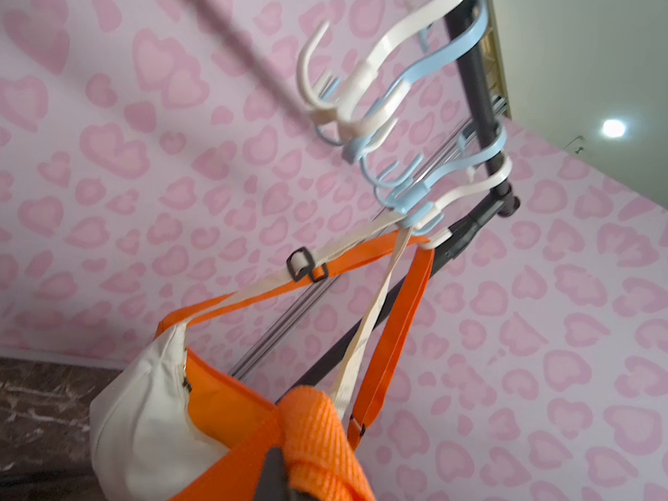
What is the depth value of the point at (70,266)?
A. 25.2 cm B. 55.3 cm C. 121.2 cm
B.
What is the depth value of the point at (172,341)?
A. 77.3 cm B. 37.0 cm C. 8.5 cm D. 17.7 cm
B.
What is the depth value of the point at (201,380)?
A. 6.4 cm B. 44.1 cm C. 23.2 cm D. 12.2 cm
B.
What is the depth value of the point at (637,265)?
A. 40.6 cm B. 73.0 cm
B.
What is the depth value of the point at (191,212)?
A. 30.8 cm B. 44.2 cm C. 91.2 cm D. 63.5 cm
D.
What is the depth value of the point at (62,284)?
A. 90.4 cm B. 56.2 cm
B.
